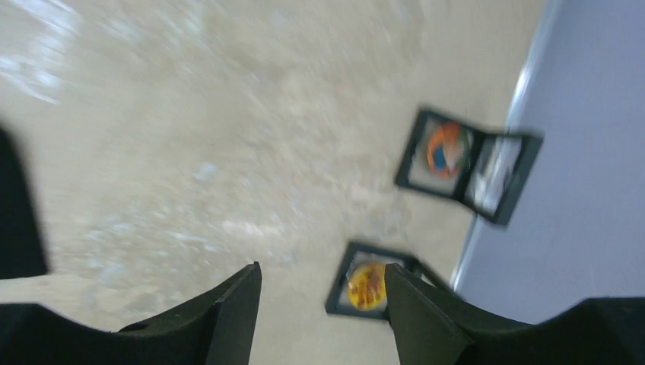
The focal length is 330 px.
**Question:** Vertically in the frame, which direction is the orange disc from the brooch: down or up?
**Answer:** Up.

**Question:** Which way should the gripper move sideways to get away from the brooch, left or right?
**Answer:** Left.

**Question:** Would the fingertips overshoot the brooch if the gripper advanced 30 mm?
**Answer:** No.

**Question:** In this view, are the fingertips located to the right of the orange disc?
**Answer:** No.

